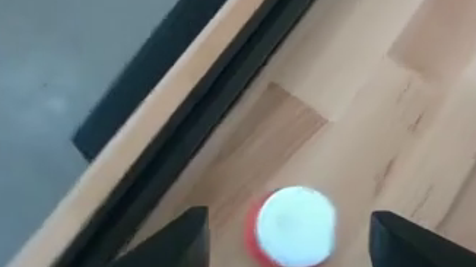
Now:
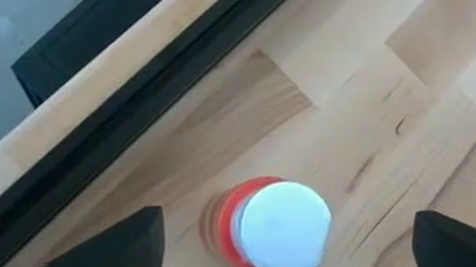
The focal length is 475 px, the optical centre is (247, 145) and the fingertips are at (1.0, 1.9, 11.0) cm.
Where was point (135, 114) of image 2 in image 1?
[173, 154]
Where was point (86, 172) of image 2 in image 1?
[139, 211]
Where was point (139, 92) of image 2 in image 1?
[174, 135]
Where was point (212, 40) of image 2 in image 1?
[228, 81]
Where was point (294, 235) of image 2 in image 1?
[306, 232]
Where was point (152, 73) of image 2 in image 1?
[181, 118]
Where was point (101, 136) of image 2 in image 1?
[146, 178]
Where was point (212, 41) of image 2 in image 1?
[228, 82]
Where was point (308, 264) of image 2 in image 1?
[319, 258]
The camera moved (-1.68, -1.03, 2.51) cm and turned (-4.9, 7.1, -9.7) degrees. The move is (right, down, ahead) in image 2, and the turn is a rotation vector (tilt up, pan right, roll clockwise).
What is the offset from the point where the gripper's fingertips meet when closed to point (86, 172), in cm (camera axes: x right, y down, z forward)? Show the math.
Same point in image 1: (139, 211)
Lens distortion: small
With the camera's turn undone = (139, 211) rotated by (4.9, -7.1, 9.7) degrees = (70, 147)
Parallax in y = 147 - 172 = -25 px
Pixels from centre = 147 - 145 = 2 px
Depth = (focal length * move down - pixels from centre * move ahead) / parallax = (475 * (-1.03) - 2 * 2.51) / (-25) = (-489.25 - 5.02) / (-25) = -494.27 / (-25) = 19.8 cm
Right of the camera = (x - centre x) * depth / focal length = (86 - 247) * 19.8 / 475 = -6.7 cm
Down from the camera = (y - centre y) * depth / focal length = (172 - 145) * 19.8 / 475 = 1.1 cm
Offset = (right, down, depth) - fingertips = (-6.7, 1.1, 19.8) - (1.0, 1.9, 11.0) = (-7.7, -0.8, 8.8) cm
Between the fingers? no
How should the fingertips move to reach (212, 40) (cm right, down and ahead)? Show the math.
Same point in image 1: (228, 81)
Lens distortion: small
With the camera's turn undone = (228, 81) rotated by (4.9, -7.1, 9.7) degrees = (183, 31)
Parallax in x = 183 - 212 = -29 px
Pixels from centre = 183 - 247 = -64 px
Depth = (focal length * move right - pixels from centre * move ahead) / parallax = (475 * (-1.68) - (-64) * 2.51) / (-29) = (-798 - (-160.64)) / (-29) = -637.36 / (-29) = 22.0 cm
Right of the camera = (x - centre x) * depth / focal length = (212 - 247) * 22.0 / 475 = -1.6 cm
Down from the camera = (y - centre y) * depth / focal length = (40 - 145) * 22.0 / 475 = -4.9 cm
Offset = (right, down, depth) - fingertips = (-1.6, -4.9, 22.0) - (1.0, 1.9, 11.0) = (-2.6, -6.8, 11.0) cm
Between the fingers? no
